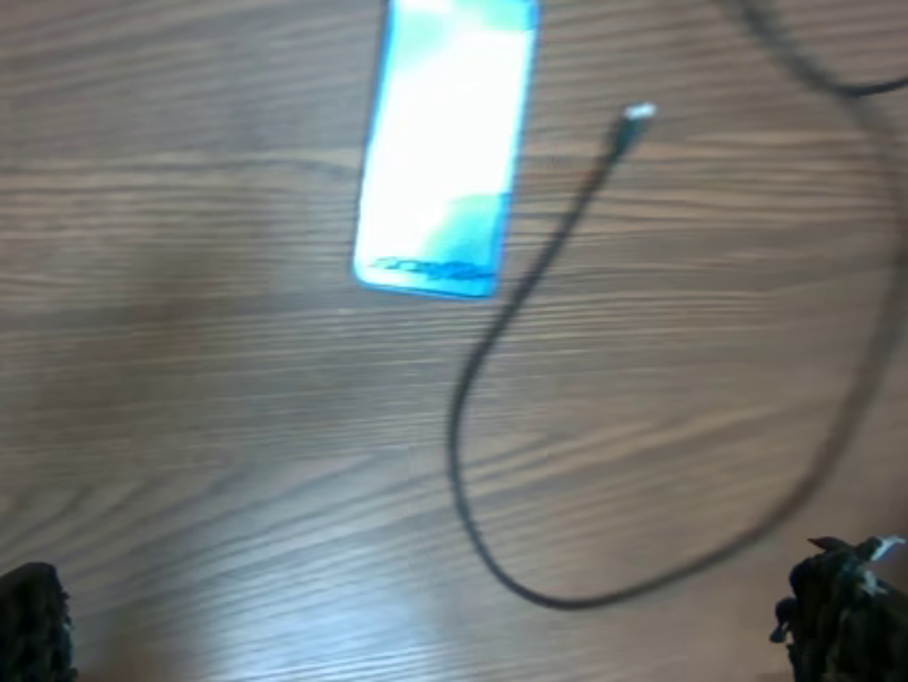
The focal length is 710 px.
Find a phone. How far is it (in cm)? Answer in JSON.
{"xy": [463, 22], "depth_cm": 35.5}
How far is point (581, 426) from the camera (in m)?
0.411
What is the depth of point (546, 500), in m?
0.415
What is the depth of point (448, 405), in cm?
39.4
